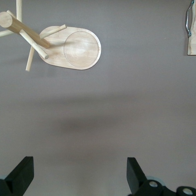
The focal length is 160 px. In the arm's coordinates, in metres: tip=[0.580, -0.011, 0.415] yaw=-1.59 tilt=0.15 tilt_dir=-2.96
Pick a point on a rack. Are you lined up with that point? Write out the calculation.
Rack: pixel (74, 47)
Going straight down, the gripper lands at: (84, 90)
Gap right in the picture ≈ -0.031 m
Gap up in the picture ≈ 0.148 m
Picture right, in the arm's axes = (cos(yaw), sin(yaw)) = (cos(-1.59), sin(-1.59)) = (-0.019, -1.000)
Picture up, in the arm's axes = (-sin(yaw), cos(yaw)) = (1.000, -0.019)
Move = gap right * picture right + gap up * picture up = -0.031 * (-0.019, -1.000) + 0.148 * (1.000, -0.019) = (0.149, 0.028) m
Goal = tip + move = (0.580, -0.011) + (0.149, 0.028) = (0.729, 0.017) m
Length of the move = sqrt(0.149^2 + 0.028^2) = 0.152 m
Lined up (within 0.02 m)? 0.152 >= 0.02, so no
